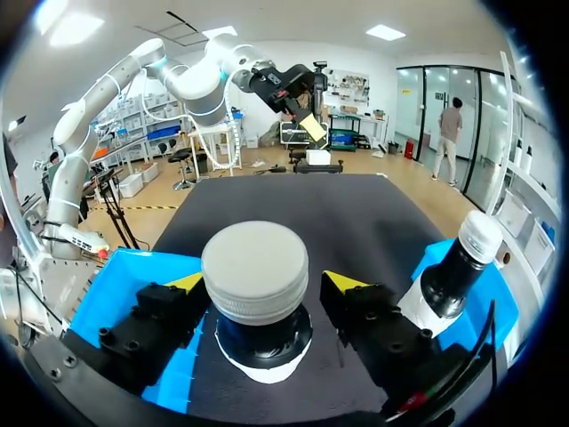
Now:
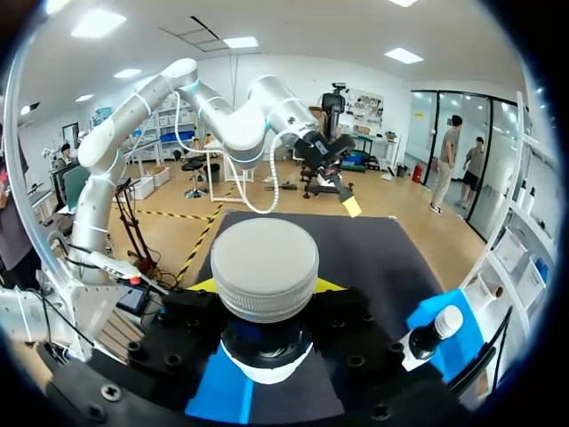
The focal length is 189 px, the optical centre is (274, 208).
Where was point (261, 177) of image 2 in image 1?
[249, 163]
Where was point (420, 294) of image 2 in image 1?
[423, 246]
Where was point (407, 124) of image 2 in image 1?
[395, 101]
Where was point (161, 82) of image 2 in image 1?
[130, 61]
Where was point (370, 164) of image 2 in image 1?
[360, 143]
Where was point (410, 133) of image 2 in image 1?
[398, 111]
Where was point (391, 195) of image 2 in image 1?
[384, 171]
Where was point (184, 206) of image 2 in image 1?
[173, 198]
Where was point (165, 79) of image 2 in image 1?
[134, 58]
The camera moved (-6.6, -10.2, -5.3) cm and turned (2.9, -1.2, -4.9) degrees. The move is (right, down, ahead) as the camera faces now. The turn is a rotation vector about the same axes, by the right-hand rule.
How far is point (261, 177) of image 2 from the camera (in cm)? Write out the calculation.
In image 1: (249, 163)
Lens distortion: small
With the camera's turn undone = (249, 163) rotated by (-2.9, 1.2, 4.9) degrees = (257, 171)
Shift in y = 171 − 177 = -6 px, too small to triangulate
Depth by eye ≈ 314.0 cm
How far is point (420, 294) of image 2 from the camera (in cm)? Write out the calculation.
In image 1: (423, 246)
Lens distortion: too large to triangulate
Depth by eye ≈ 34.9 cm
